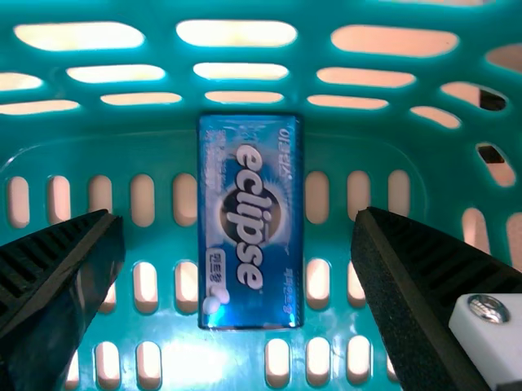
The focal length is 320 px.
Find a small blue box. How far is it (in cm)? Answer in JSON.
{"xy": [250, 154], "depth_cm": 11.3}
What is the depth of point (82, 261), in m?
0.087
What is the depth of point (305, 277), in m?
0.138
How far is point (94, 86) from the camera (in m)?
0.094
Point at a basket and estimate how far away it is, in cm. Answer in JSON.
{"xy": [383, 77], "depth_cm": 8.7}
